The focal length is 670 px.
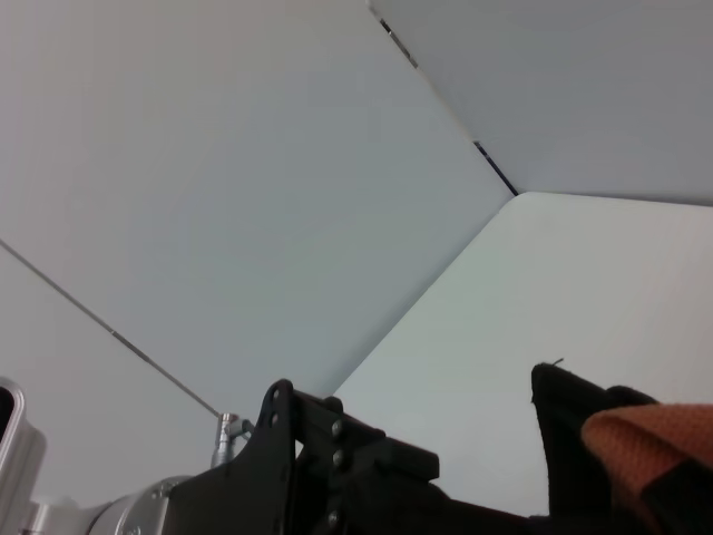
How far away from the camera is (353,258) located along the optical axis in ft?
2.339

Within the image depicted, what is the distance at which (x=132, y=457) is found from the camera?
0.646m

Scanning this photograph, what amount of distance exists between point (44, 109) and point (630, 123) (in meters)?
0.476

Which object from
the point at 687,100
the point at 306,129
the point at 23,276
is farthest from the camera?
the point at 306,129

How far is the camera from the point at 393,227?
72.9 centimetres

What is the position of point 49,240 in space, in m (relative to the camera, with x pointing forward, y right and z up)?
(0.578, -0.267, 0.025)

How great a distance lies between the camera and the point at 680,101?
48.3 centimetres

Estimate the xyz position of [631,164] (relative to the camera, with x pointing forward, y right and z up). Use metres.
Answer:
(0.590, 0.231, 0.091)

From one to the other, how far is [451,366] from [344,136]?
0.253 metres

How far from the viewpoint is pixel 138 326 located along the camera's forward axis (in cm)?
62.4

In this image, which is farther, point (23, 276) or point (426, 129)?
point (426, 129)

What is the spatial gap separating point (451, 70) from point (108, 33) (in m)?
0.315

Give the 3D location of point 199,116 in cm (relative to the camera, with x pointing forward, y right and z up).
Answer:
(61.5, -14.9, 13.9)

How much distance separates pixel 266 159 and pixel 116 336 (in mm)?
214

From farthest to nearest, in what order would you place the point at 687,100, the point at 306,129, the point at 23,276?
the point at 306,129 > the point at 23,276 > the point at 687,100

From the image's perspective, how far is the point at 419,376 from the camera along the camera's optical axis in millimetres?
643

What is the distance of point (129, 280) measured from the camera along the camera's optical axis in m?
0.613

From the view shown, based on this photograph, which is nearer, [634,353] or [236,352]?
[634,353]

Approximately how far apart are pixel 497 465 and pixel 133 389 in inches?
13.48

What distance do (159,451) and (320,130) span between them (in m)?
0.350

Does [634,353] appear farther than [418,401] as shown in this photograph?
No

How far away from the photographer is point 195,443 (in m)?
0.672

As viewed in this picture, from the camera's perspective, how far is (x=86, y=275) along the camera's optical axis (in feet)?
1.955
